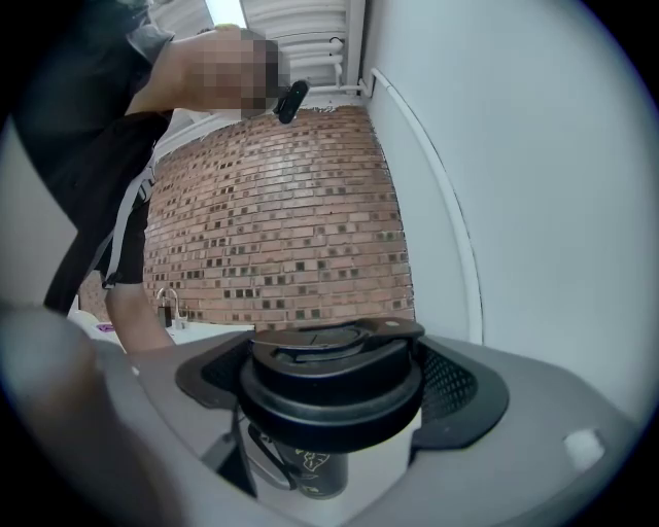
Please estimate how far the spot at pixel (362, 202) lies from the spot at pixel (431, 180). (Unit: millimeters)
392 millimeters
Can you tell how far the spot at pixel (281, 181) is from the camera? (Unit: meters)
0.851 meters
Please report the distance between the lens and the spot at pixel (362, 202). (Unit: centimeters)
82.4 centimeters
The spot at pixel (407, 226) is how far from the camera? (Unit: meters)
0.752 meters
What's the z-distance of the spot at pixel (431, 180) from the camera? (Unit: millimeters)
492 millimeters
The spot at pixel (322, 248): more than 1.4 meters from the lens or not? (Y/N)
N
